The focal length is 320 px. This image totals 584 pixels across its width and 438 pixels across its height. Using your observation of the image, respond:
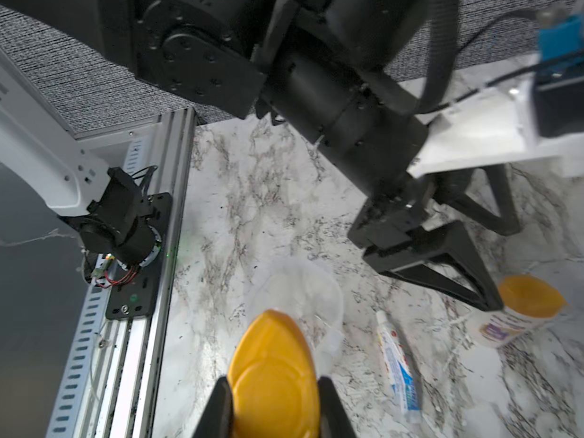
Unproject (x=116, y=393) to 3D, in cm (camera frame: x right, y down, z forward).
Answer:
(-22.4, 20.6, 39.1)

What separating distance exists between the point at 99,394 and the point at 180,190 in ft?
0.99

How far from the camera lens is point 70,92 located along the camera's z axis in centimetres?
62.5

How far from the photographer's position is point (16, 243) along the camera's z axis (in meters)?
0.55

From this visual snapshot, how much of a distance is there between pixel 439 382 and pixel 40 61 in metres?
0.80

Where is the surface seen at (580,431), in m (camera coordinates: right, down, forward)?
(0.264, 0.182, 0.308)

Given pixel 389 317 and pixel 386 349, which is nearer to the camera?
pixel 386 349

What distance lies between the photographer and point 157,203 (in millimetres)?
529

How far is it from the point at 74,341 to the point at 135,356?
0.338ft

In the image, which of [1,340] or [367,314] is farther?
[1,340]

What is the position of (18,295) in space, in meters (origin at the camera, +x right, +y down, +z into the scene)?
(-0.445, 0.116, 0.491)

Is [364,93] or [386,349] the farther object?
[386,349]

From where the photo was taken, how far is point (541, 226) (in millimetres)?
414

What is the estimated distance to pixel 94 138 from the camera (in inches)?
26.60

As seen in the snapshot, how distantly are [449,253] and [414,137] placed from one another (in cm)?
6.8

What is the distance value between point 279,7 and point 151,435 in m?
0.42

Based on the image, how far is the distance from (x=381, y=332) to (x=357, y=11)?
0.31 meters

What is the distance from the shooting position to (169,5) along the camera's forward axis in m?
0.15

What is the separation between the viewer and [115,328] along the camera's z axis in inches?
16.90

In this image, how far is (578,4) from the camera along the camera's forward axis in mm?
578

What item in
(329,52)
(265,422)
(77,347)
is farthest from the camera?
(77,347)

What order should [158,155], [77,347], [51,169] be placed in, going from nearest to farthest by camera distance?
1. [51,169]
2. [77,347]
3. [158,155]

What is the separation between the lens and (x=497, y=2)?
571 mm
